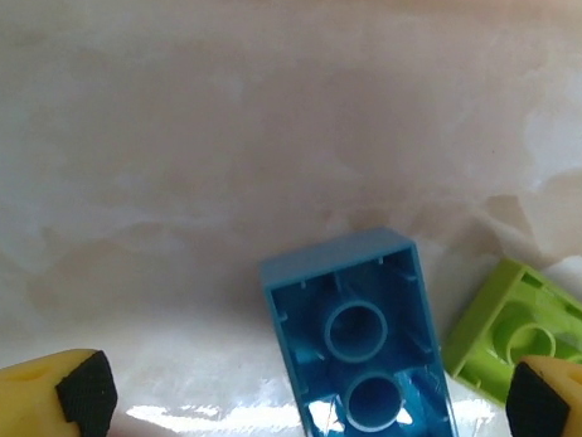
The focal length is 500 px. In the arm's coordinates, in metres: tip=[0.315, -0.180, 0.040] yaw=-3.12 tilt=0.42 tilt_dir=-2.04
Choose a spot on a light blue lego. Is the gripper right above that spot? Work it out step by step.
Light blue lego: at (345, 296)
Spot straight below the gripper: (297, 352)
Error right in the picture: about 0.009 m
Error up in the picture: about 0.013 m
Picture right, in the arm's axes = (cos(yaw), sin(yaw)) = (cos(-3.12), sin(-3.12)) = (-1.000, -0.022)
Picture up, in the arm's axes = (-sin(yaw), cos(yaw)) = (0.022, -1.000)
Move = error right * picture right + error up * picture up = 0.009 * (-1.000, -0.022) + 0.013 * (0.022, -1.000) = (-0.009, -0.013) m
Goal = tip + move = (0.315, -0.180) + (-0.009, -0.013) = (0.306, -0.193) m
Distance to move = sqrt((-0.009)^2 + (-0.013)^2) = 0.016 m
Lined up (within 0.02 m)? 0.016 < 0.02, so yes
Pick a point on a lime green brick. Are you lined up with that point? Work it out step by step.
Lime green brick: at (522, 315)
Spot straight below the gripper: (297, 352)
Error right in the picture: about 0.057 m
Error up in the picture: about 0.004 m
Picture right, in the arm's axes = (cos(yaw), sin(yaw)) = (cos(-3.12), sin(-3.12)) = (-1.000, -0.022)
Picture up, in the arm's axes = (-sin(yaw), cos(yaw)) = (0.022, -1.000)
Move = error right * picture right + error up * picture up = 0.057 * (-1.000, -0.022) + 0.004 * (0.022, -1.000) = (-0.057, -0.005) m
Goal = tip + move = (0.315, -0.180) + (-0.057, -0.005) = (0.258, -0.185) m
Distance to move = sqrt((-0.057)^2 + (-0.005)^2) = 0.057 m
Lined up (within 0.02 m)? 0.057 >= 0.02, so no
